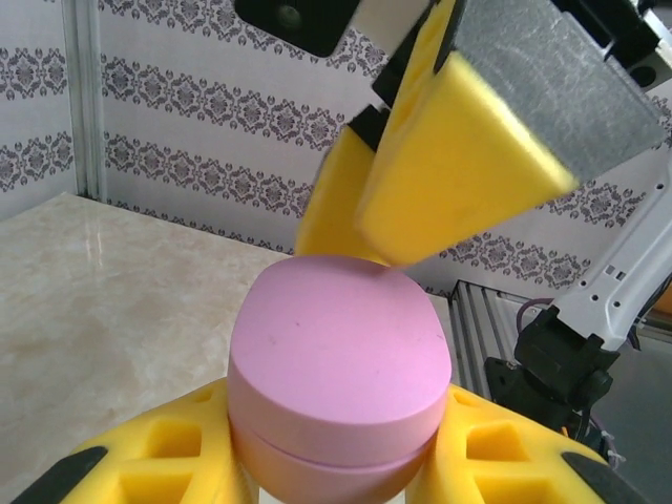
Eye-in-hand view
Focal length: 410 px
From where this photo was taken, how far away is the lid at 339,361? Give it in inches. It's about 2.6 inches away.
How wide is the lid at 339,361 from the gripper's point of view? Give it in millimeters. Roughly 37 millimeters.
